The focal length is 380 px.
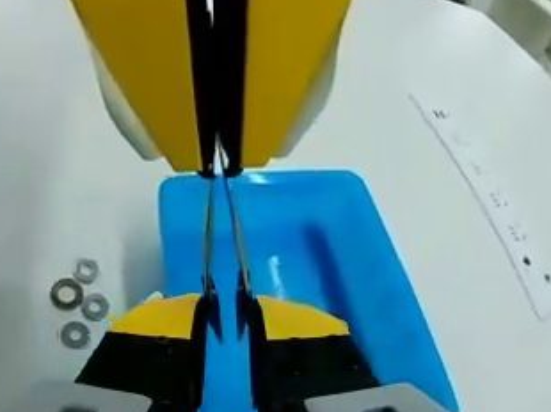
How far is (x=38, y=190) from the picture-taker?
8.48 inches

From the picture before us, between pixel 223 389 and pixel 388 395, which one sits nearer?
pixel 388 395

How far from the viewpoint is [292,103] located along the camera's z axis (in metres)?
0.048

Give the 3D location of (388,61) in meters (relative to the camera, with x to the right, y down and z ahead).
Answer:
(0.155, -0.186, 0.459)

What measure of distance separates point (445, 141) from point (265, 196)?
25.6 centimetres

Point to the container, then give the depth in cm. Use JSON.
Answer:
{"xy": [310, 283], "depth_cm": 23.5}

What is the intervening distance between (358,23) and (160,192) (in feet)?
1.507

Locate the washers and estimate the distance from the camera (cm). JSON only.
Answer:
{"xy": [95, 308], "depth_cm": 18.8}

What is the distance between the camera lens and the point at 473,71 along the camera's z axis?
53.3 cm

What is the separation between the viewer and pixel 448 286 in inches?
10.40

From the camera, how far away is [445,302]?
254mm

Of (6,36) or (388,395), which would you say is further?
(6,36)

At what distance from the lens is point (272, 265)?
236 millimetres

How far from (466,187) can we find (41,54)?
0.440m

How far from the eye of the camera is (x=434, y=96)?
0.435 metres

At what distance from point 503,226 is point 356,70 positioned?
0.246 meters

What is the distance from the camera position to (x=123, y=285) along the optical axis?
20.1 cm

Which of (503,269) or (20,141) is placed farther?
(503,269)

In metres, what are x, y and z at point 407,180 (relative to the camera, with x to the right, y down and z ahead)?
(0.119, -0.019, 0.323)
